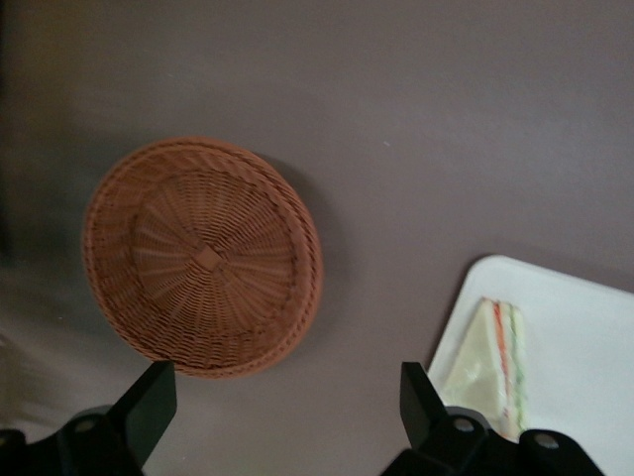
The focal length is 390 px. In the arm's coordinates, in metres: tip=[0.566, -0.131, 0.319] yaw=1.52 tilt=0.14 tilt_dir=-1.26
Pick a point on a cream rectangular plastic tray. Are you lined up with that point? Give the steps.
Cream rectangular plastic tray: pixel (578, 319)
Where the gripper would land: (341, 230)
Gap right in the image ≈ 0.283 m
Gap up in the image ≈ -0.105 m
Image right, in the arm's axes = (cos(yaw), sin(yaw)) = (cos(1.52), sin(1.52)) = (0.051, 0.999)
Image up, in the arm's axes = (-sin(yaw), cos(yaw)) = (-0.999, 0.051)
Move = gap right × image right + gap up × image up = 0.283 × (0.051, 0.999) + (-0.105) × (-0.999, 0.051) = (0.119, 0.277) m
New position = tip + move = (0.566, -0.131) + (0.119, 0.277) = (0.685, 0.146) m
Length of the move = √(0.119² + 0.277²) = 0.301 m
Lined up (within 0.02 m)? 0.301 ≥ 0.02, so no
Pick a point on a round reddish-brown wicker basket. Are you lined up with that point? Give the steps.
Round reddish-brown wicker basket: pixel (203, 252)
Where the gripper would land: (341, 230)
Gap right in the image ≈ -0.173 m
Gap up in the image ≈ -0.027 m
Image right, in the arm's axes = (cos(yaw), sin(yaw)) = (cos(1.52), sin(1.52)) = (0.051, 0.999)
Image up, in the arm's axes = (-sin(yaw), cos(yaw)) = (-0.999, 0.051)
Move = gap right × image right + gap up × image up = -0.173 × (0.051, 0.999) + (-0.027) × (-0.999, 0.051) = (0.018, -0.174) m
New position = tip + move = (0.566, -0.131) + (0.018, -0.174) = (0.584, -0.305) m
Length of the move = √(0.018² + (-0.174)²) = 0.175 m
Lined up (within 0.02 m)? 0.175 ≥ 0.02, so no
